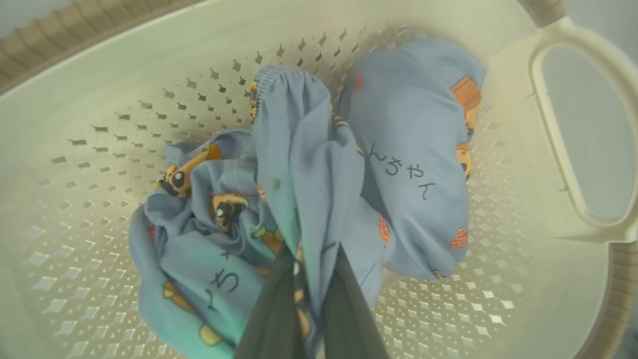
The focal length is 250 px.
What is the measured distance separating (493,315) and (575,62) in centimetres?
14.8

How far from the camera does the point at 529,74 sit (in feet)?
0.347

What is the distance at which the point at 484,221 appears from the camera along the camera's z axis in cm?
17.0

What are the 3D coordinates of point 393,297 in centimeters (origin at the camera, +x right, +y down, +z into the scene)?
(6.5, 10.5, 21.1)

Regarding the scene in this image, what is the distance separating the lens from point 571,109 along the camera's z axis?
101 millimetres

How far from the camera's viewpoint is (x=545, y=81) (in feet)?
0.336

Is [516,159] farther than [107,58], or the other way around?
[516,159]

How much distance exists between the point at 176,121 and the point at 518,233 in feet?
0.677

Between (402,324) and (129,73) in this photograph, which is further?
(402,324)

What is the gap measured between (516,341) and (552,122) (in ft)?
0.403

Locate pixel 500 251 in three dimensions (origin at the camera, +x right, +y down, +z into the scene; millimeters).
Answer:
(122, 50, 160)

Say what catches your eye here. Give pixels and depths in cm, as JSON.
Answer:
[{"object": "basket handle", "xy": [553, 124], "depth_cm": 10.8}]

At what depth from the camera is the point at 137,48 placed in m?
0.079

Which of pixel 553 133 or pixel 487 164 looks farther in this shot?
pixel 487 164

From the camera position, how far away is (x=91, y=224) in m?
0.133

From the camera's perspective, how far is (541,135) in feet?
0.376

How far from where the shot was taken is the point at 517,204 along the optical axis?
14.2 centimetres

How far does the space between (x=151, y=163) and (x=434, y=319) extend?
0.212 meters
